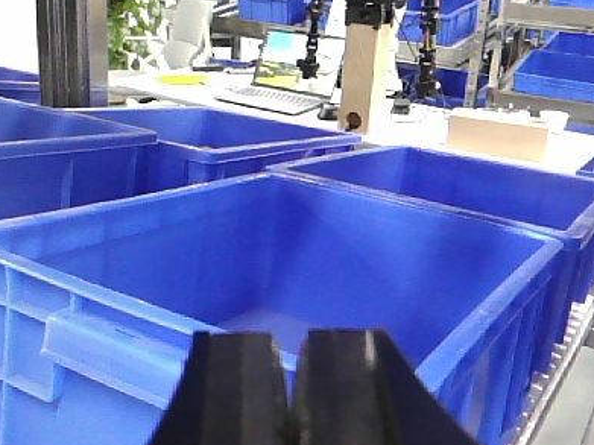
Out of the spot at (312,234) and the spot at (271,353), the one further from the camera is the spot at (312,234).
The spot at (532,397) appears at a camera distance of 79 centimetres.
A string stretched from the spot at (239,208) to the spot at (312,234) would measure 9 centimetres.
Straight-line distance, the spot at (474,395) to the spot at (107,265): 29 centimetres.
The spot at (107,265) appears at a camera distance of 57 centimetres.
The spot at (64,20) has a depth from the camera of 120 centimetres.
